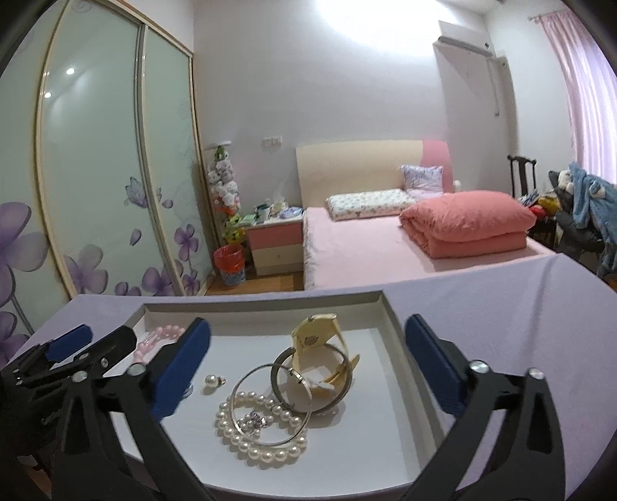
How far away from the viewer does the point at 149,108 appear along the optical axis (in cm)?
113.0

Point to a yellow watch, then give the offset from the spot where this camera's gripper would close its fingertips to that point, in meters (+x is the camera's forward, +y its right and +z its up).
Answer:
(311, 331), offset (0.089, 0.002, -0.041)

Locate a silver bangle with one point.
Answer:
(269, 401)

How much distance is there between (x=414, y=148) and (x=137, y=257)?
233.9 cm

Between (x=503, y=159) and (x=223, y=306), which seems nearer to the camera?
(x=223, y=306)

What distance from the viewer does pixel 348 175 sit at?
199.9 centimetres

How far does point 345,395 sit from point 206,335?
13.6 centimetres

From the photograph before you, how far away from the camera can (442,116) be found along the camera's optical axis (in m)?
1.83

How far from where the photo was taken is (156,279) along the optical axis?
1.27 meters

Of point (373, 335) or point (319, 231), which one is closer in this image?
point (373, 335)

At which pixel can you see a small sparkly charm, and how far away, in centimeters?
[253,419], 15.5 centimeters

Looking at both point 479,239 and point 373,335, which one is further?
point 479,239

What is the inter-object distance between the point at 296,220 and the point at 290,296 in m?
1.61

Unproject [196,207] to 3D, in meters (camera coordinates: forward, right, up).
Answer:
(1.894, -0.972, 0.374)

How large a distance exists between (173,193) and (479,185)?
293.6 centimetres

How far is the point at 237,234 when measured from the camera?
202.1cm

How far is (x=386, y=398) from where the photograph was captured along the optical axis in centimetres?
16.1

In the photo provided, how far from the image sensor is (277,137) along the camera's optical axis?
6.410 ft

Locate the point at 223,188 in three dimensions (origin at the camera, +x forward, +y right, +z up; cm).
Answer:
(189.0, -72.5, 52.5)

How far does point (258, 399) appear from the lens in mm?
172
